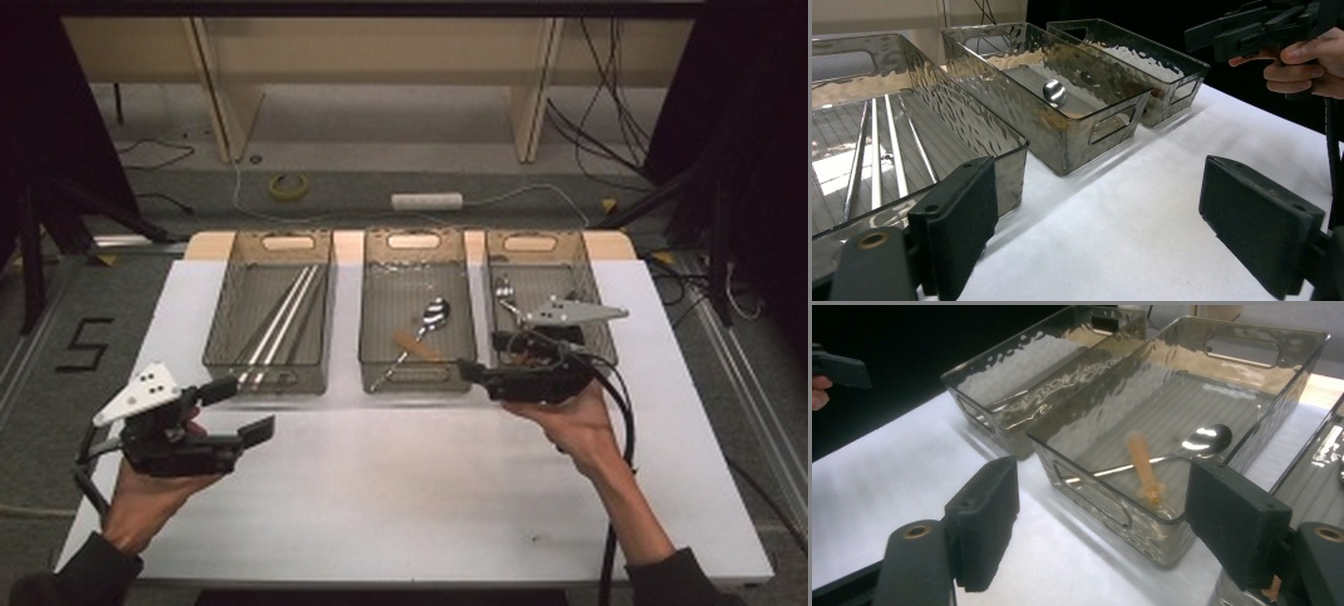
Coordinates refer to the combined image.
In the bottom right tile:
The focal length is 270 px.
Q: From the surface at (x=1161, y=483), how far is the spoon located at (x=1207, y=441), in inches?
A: They're about 2.5 inches apart.
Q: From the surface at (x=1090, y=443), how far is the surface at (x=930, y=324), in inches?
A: They're about 18.6 inches apart.
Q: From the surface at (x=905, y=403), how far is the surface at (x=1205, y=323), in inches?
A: They're about 24.6 inches apart.
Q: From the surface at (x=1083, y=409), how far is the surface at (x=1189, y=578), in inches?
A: They're about 7.1 inches apart.
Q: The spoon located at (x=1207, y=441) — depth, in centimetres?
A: Approximately 26.1 centimetres.
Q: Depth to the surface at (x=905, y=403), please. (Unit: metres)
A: I'd say 0.622 metres.
